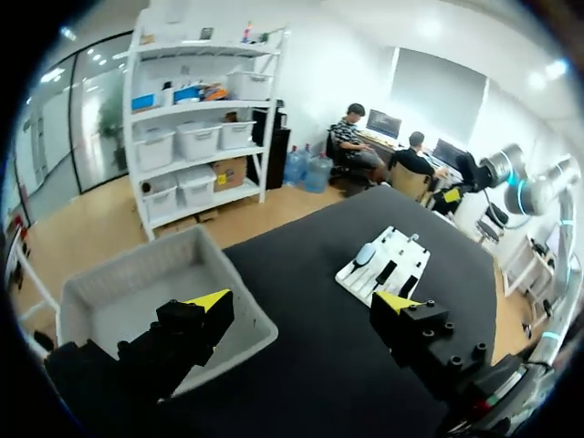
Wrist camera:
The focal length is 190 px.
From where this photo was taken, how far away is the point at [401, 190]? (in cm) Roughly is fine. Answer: around 180 cm
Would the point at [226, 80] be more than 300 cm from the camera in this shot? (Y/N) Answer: N
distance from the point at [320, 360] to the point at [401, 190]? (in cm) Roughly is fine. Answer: around 194 cm
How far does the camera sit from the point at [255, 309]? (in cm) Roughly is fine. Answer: around 22 cm
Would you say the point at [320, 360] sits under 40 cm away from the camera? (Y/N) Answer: Y
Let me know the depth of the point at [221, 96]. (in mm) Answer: around 1074 mm
